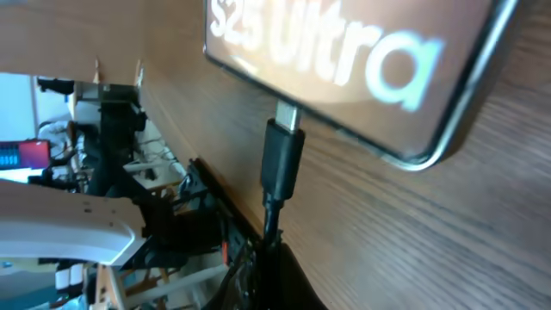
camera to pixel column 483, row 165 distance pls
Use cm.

Approx. 20.1 cm

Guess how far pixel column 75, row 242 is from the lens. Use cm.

Approx. 27.1 cm

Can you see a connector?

Yes

